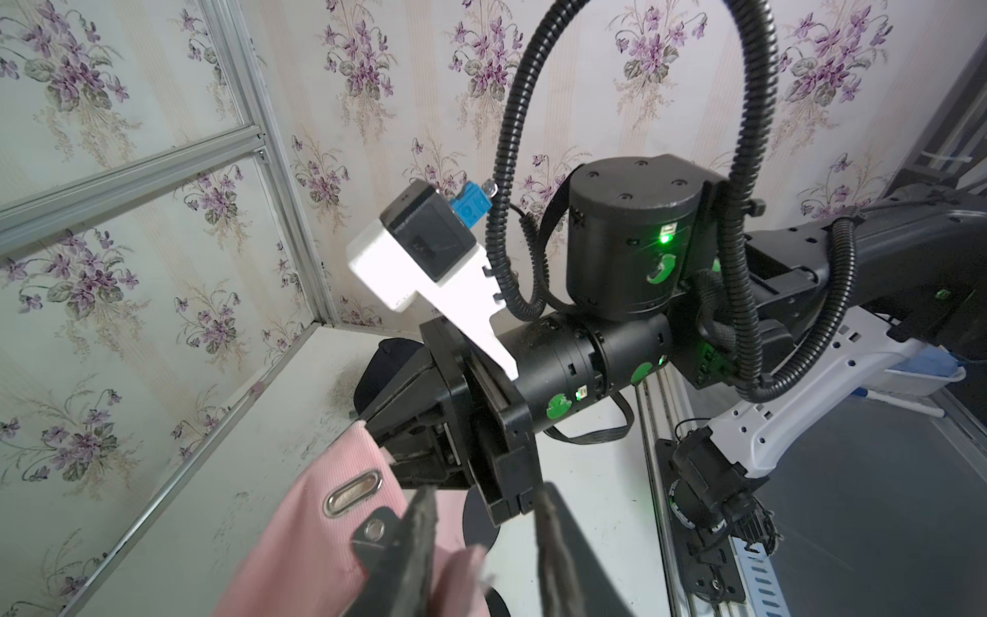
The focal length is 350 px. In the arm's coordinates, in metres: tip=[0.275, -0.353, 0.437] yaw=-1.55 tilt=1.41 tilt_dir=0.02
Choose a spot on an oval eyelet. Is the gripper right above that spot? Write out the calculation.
Oval eyelet: at (355, 491)
Going straight down, the gripper lands: below the image
Gap right in the image ~ -0.057 m
Gap up in the image ~ 0.029 m
Image right, in the arm's axes = (cos(yaw), sin(yaw)) = (cos(-1.55), sin(-1.55)) = (0.021, -1.000)
Image up, in the arm's axes = (-sin(yaw), cos(yaw)) = (1.000, 0.021)
Move = gap right * image right + gap up * image up = -0.057 * (0.021, -1.000) + 0.029 * (1.000, 0.021) = (0.028, 0.058) m
Goal = tip + move = (0.275, -0.353) + (0.028, 0.058) = (0.303, -0.295) m
Length of the move = sqrt(0.028**2 + 0.058**2) = 0.064 m
Lined up (within 0.02 m)? 0.064 >= 0.02, so no
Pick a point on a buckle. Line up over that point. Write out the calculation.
Buckle: at (375, 531)
Going straight down, the gripper lands: below the image
Gap right in the image ~ -0.047 m
Gap up in the image ~ 0.017 m
Image right, in the arm's axes = (cos(yaw), sin(yaw)) = (cos(-1.55), sin(-1.55)) = (0.021, -1.000)
Image up, in the arm's axes = (-sin(yaw), cos(yaw)) = (1.000, 0.021)
Move = gap right * image right + gap up * image up = -0.047 * (0.021, -1.000) + 0.017 * (1.000, 0.021) = (0.016, 0.047) m
Goal = tip + move = (0.275, -0.353) + (0.016, 0.047) = (0.291, -0.306) m
Length of the move = sqrt(0.016**2 + 0.047**2) = 0.050 m
Lined up before moving (within 0.02 m)? 0.050 >= 0.02, so no
